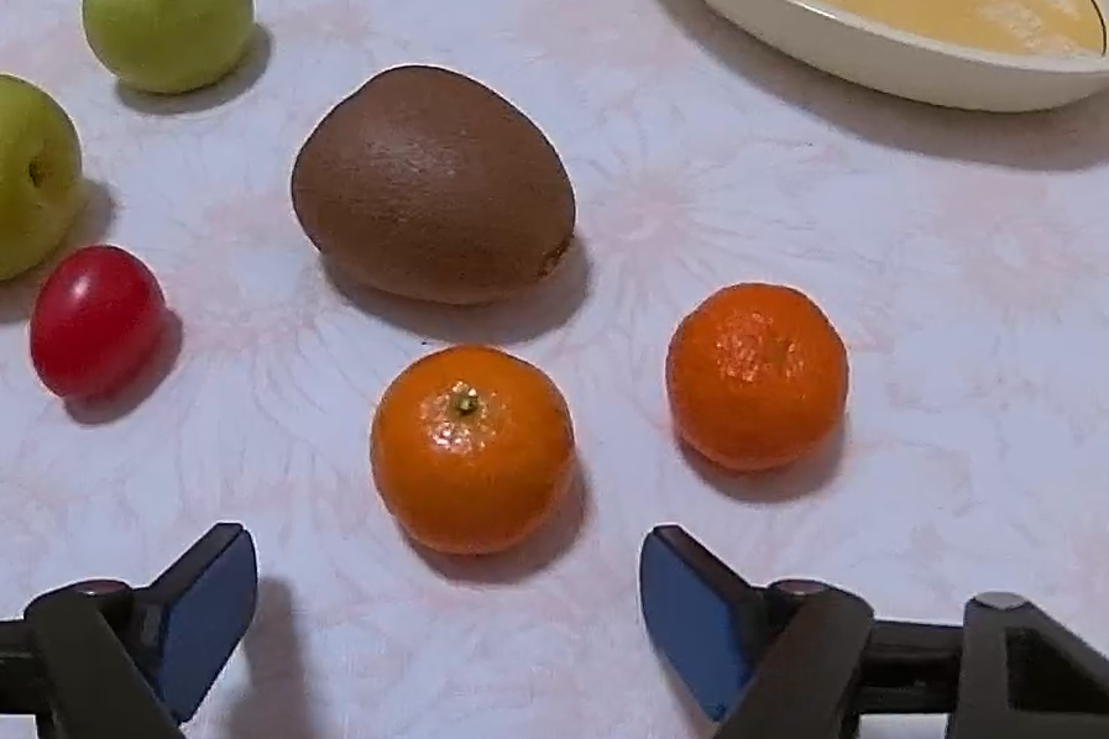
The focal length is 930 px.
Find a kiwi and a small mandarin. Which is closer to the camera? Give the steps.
Kiwi: at (433, 185), depth ~ 18.5 cm
Small mandarin: at (474, 449), depth ~ 15.3 cm
Depths: 15.3 < 18.5
Closer to the camera: small mandarin
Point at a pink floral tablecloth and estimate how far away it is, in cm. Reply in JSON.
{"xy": [987, 331], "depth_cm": 18.9}
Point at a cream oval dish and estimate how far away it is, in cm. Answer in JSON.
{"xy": [925, 84], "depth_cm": 21.6}
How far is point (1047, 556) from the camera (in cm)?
15.3
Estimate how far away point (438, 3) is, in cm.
28.6
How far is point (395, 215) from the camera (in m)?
0.187
